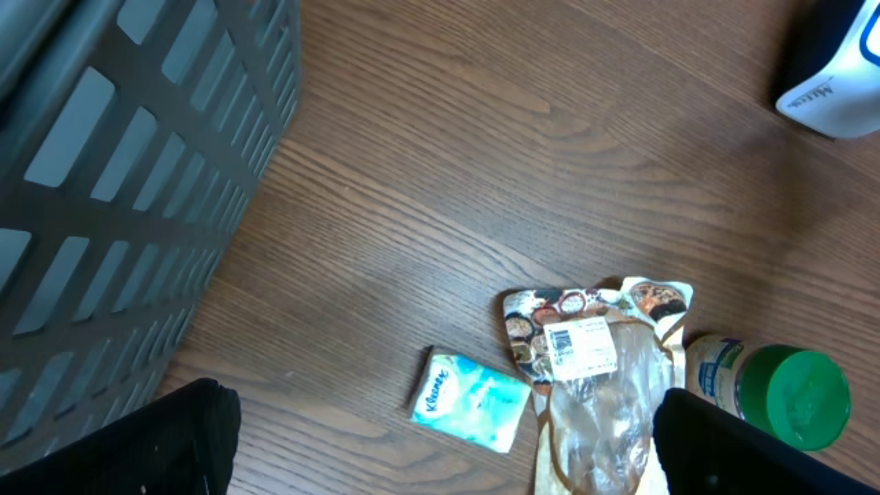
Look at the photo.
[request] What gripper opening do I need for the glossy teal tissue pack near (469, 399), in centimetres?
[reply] ~5.2 centimetres
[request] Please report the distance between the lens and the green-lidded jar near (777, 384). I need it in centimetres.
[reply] ~28.8 centimetres
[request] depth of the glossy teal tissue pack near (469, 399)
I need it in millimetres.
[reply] ~309 millimetres
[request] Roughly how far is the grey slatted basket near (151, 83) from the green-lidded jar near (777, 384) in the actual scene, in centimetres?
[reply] ~36.8 centimetres
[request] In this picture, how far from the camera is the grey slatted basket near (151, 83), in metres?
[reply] ~0.125 metres
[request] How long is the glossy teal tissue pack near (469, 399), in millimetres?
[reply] ~75 millimetres
